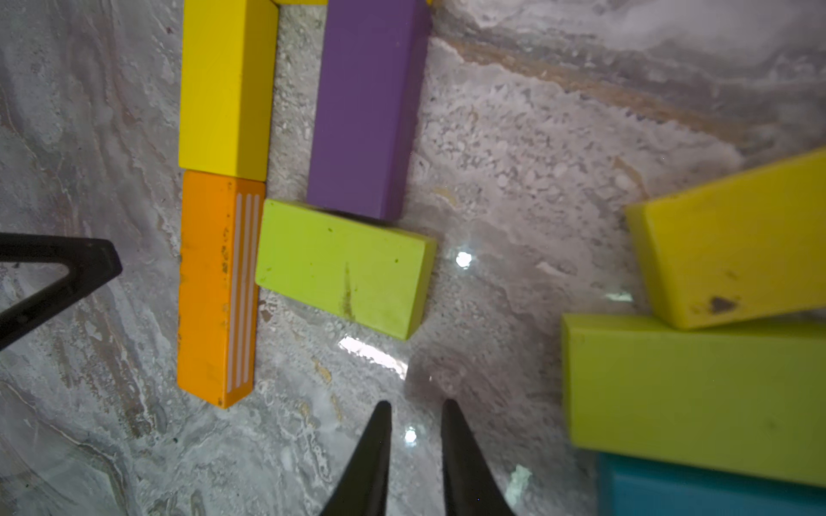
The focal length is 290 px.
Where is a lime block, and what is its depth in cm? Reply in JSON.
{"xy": [344, 267], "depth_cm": 9.3}
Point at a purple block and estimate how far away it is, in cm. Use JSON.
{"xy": [365, 107], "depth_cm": 8.5}
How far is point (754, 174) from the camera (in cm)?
6.1
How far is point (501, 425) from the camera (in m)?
0.10
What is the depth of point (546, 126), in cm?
8.4
